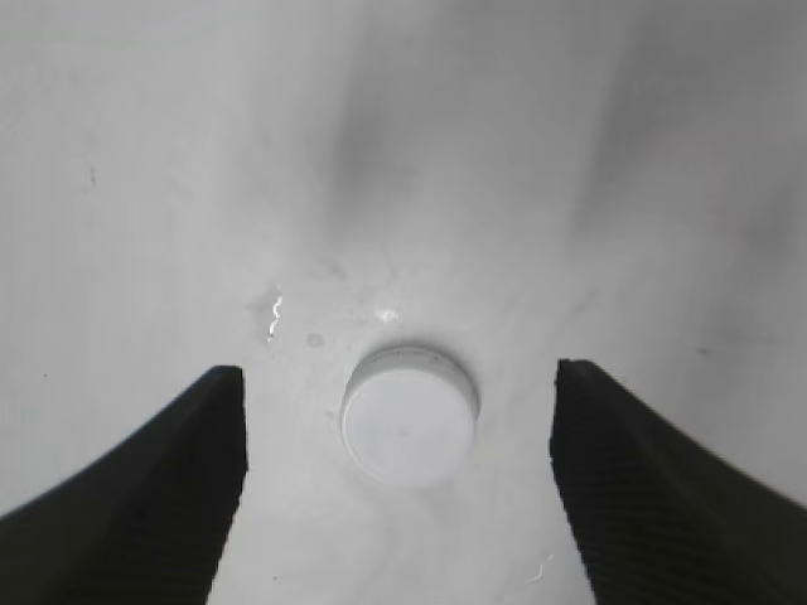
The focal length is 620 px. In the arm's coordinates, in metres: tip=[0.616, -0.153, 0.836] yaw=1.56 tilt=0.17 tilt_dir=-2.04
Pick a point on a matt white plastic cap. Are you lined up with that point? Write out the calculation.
Matt white plastic cap: at (410, 406)
Going straight down, the gripper lands at: (425, 308)
Offset right in the picture ≈ -0.004 m
Offset up in the picture ≈ -0.029 m
Picture right, in the arm's axes = (cos(yaw), sin(yaw)) = (cos(1.56), sin(1.56)) = (0.011, 1.000)
Picture up, in the arm's axes = (-sin(yaw), cos(yaw)) = (-1.000, 0.011)
Move = offset right × picture right + offset up × picture up = -0.004 × (0.011, 1.000) + (-0.029) × (-1.000, 0.011) = (0.029, -0.004) m
Goal = tip + move = (0.616, -0.153) + (0.029, -0.004) = (0.645, -0.157) m
Length of the move = √(0.029² + (-0.004)²) = 0.029 m
Lined up (within 0.02 m)? 0.029 ≥ 0.02, so no
